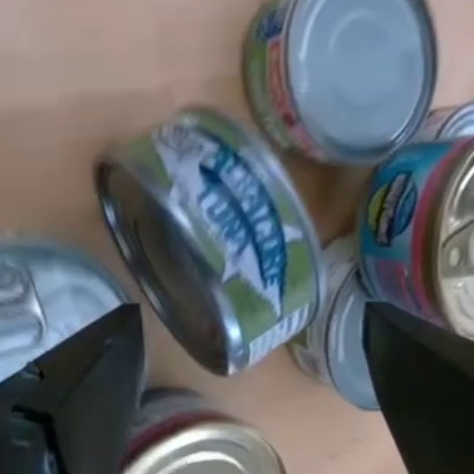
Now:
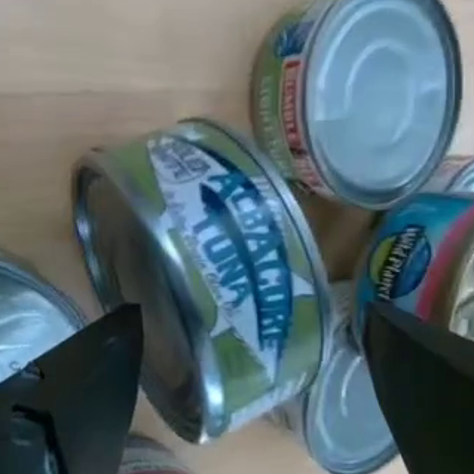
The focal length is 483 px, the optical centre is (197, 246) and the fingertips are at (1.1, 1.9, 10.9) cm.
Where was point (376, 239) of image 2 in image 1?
[372, 190]
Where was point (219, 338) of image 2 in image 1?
[229, 281]
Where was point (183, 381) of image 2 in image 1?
[208, 323]
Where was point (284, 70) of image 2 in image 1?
[268, 51]
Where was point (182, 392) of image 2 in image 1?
[209, 333]
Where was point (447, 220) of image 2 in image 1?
[430, 164]
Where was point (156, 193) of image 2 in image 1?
[164, 175]
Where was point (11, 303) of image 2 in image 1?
[61, 276]
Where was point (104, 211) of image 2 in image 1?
[124, 195]
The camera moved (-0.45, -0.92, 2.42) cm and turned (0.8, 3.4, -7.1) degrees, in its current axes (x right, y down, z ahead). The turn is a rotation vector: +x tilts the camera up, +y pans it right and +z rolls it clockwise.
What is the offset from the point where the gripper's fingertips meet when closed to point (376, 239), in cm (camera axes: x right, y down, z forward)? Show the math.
In image 1: (372, 190)
Lens distortion: small
Without the rotation = (372, 190) rotated by (-0.8, -3.4, 7.1) degrees = (345, 218)
Parallax in x = 345 - 376 = -31 px
Pixels from centre = 345 - 197 = 148 px
Depth = (focal length * move right - pixels from centre * move ahead) / parallax = (483 * (-0.45) - 148 * 2.42) / (-31) = (-217.35 - 358.16) / (-31) = -575.51 / (-31) = 18.6 cm
Right of the camera = (x - centre x) * depth / focal length = (376 - 197) * 18.6 / 483 = 6.9 cm
Down from the camera = (y - centre y) * depth / focal length = (239 - 246) * 18.6 / 483 = -0.3 cm
From the fingertips = (right, down, depth) - fingertips = (6.9, -0.3, 18.6) - (1.1, 1.9, 10.9) = (5.8, -2.2, 7.7) cm
Between the fingers? no
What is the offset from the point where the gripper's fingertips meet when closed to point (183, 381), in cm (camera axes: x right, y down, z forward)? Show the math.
In image 1: (208, 323)
Lens distortion: small
Without the rotation = (208, 323) rotated by (-0.8, -3.4, 7.1) degrees = (169, 329)
Parallax in y = 329 - 381 = -52 px
Pixels from centre = 329 - 246 = 83 px
Depth = (focal length * move down - pixels from centre * move ahead) / parallax = (483 * (-0.92) - 83 * 2.42) / (-52) = (-444.36 - 200.86) / (-52) = -645.22 / (-52) = 12.4 cm
Right of the camera = (x - centre x) * depth / focal length = (183 - 197) * 12.4 / 483 = -0.4 cm
Down from the camera = (y - centre y) * depth / focal length = (381 - 246) * 12.4 / 483 = 3.5 cm
From the fingertips = (right, down, depth) - fingertips = (-0.4, 3.5, 12.4) - (1.1, 1.9, 10.9) = (-1.5, 1.6, 1.5) cm
Between the fingers? no
